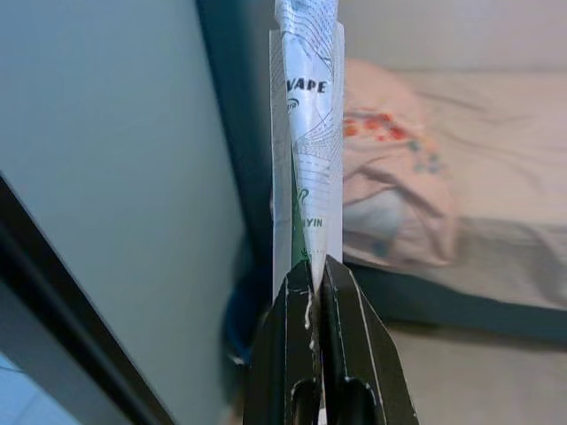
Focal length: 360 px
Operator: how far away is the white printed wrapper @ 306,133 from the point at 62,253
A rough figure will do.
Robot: 36 cm
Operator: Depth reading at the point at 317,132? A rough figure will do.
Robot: 10 cm
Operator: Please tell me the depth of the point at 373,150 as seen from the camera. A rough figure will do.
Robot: 69 cm
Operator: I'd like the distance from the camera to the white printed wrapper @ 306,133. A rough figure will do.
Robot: 10 cm
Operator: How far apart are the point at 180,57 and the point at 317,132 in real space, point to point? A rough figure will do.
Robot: 51 cm
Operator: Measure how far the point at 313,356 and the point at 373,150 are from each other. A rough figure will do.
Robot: 65 cm
